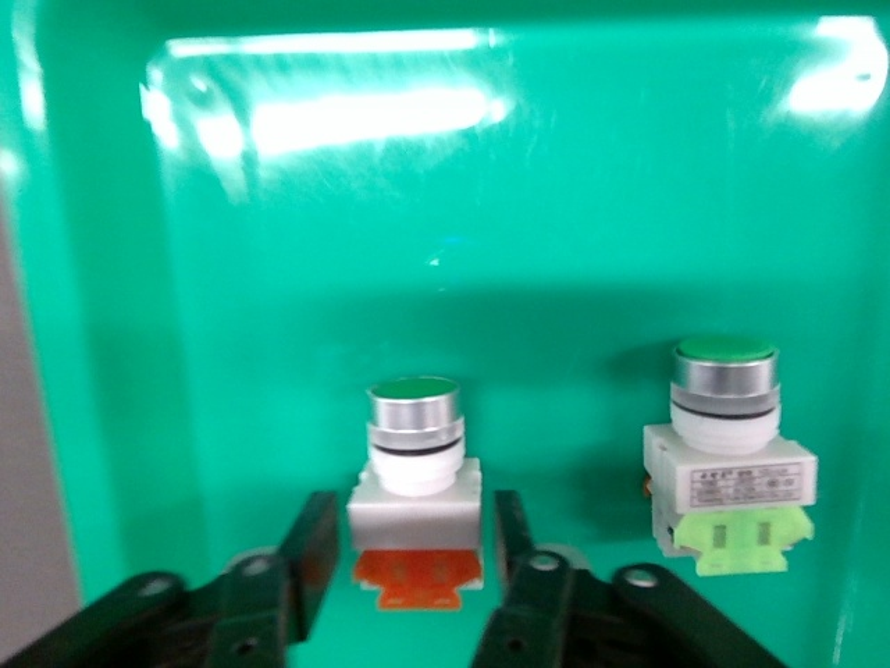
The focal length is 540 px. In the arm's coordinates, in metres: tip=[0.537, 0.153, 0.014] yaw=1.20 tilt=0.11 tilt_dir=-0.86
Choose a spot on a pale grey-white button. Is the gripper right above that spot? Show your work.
Pale grey-white button: pixel (415, 480)
Spot straight below the gripper: (415, 543)
Offset right in the image ~ 0.002 m
Offset up in the image ~ 0.024 m
Image right, in the arm's axes = (cos(yaw), sin(yaw)) = (cos(1.20), sin(1.20)) = (0.362, 0.932)
Image up, in the arm's axes = (-sin(yaw), cos(yaw)) = (-0.932, 0.362)
Move = offset right * image right + offset up * image up = 0.002 * (0.362, 0.932) + 0.024 * (-0.932, 0.362) = (-0.022, 0.011) m
Goal = tip + move = (0.537, 0.153) + (-0.022, 0.011) = (0.515, 0.164) m
Length of the move = sqrt((-0.022)**2 + 0.011**2) = 0.025 m
Lined up (within 0.02 m)? 0.025 >= 0.02, so no
